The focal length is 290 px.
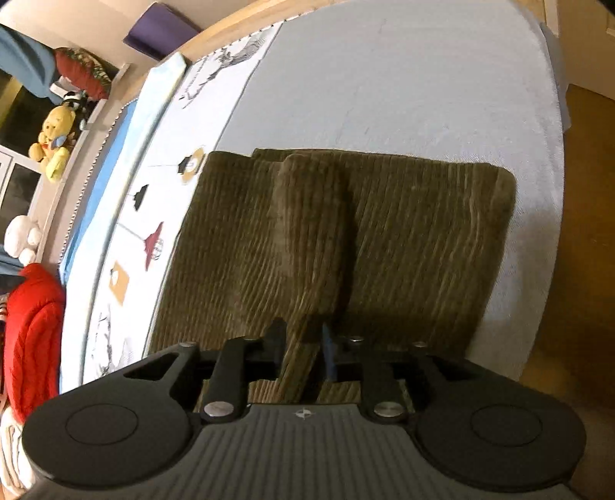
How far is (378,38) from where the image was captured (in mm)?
242

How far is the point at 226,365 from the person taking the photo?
3.05 inches

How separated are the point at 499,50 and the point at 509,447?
0.29 metres

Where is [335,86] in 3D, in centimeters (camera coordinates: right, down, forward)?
(3.4, -17.8, 25.9)

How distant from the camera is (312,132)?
0.26m

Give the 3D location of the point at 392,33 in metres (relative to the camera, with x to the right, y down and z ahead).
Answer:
(0.098, -0.247, 0.233)

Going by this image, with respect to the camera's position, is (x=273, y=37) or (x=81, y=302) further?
(x=81, y=302)

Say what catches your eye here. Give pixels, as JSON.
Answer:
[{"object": "pants", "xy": [307, 230]}]

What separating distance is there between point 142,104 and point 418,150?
813 mm

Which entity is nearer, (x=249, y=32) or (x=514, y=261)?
(x=514, y=261)

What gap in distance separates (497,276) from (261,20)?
531 millimetres

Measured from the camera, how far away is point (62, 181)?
3.065 ft

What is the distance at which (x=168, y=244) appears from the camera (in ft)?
1.19

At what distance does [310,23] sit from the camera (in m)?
0.32

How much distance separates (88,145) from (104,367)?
43.20 inches

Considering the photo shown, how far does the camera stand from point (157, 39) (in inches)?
31.14

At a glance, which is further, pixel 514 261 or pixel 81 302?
pixel 81 302

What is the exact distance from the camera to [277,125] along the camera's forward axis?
293mm
